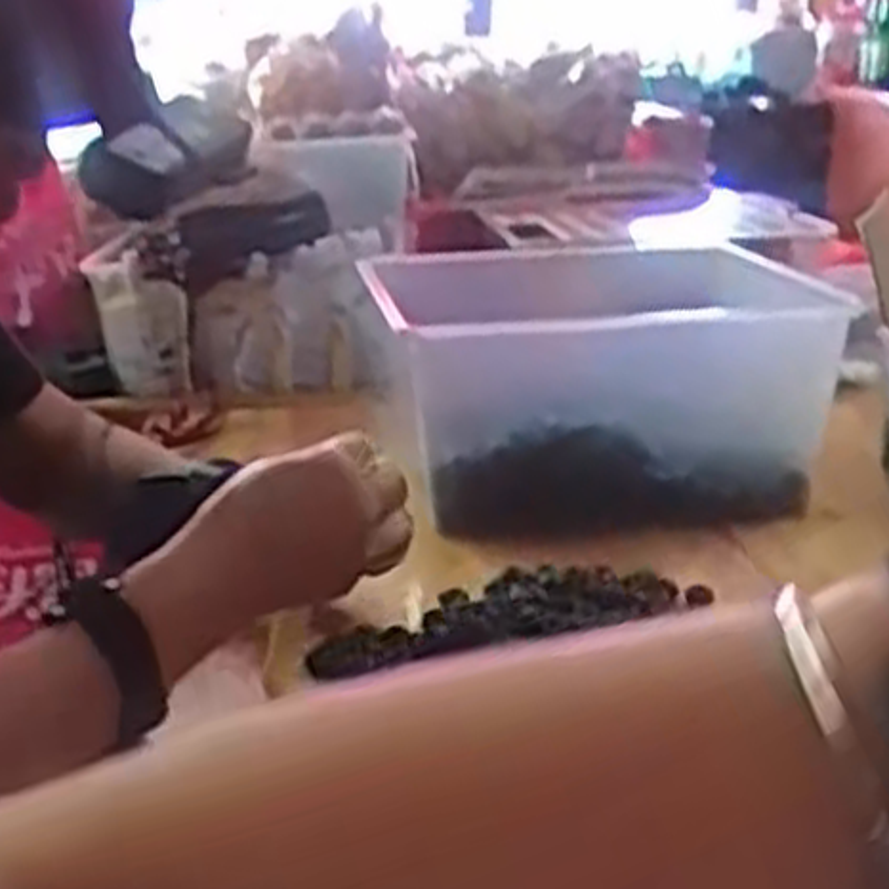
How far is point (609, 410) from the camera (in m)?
1.028
